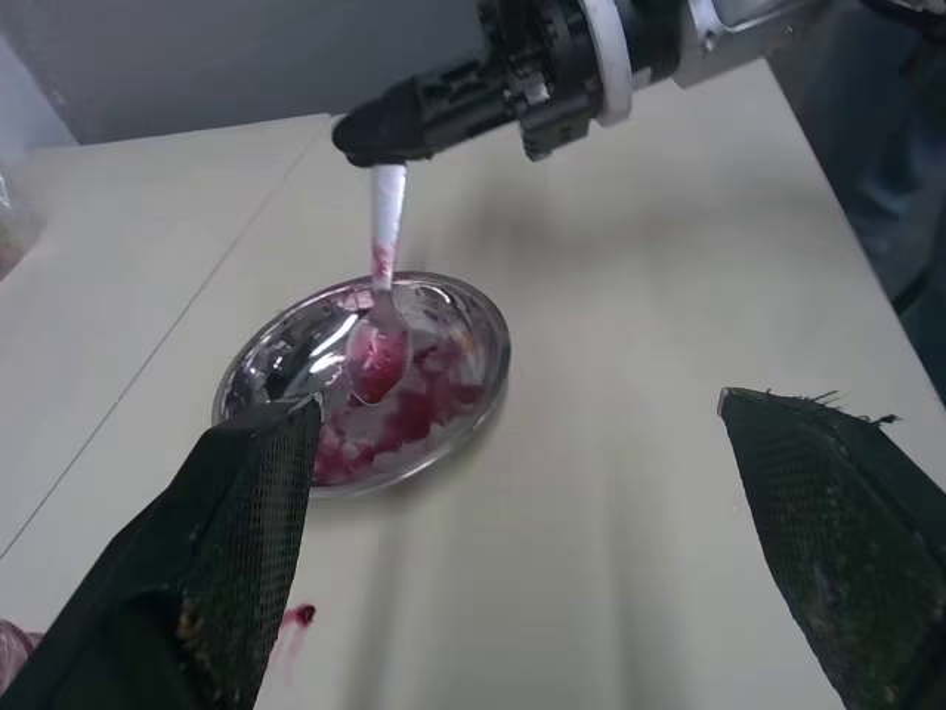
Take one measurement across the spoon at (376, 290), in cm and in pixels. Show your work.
Physical span ≈ 10.6 cm
Edges: (376, 166), (376, 403)
Apparent span = 403 - 166 = 237 px
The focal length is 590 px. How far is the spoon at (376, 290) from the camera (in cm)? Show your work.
Depth = focal length · physical span / apparent span = 590 · 10.6 / 237 = 26.4 cm
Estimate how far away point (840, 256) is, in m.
0.292
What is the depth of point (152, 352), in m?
0.347
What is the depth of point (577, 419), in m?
0.249
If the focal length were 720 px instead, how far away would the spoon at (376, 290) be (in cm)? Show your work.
Depth = focal length · physical span / apparent span = 720 · 10.6 / 237 = 32.2 cm
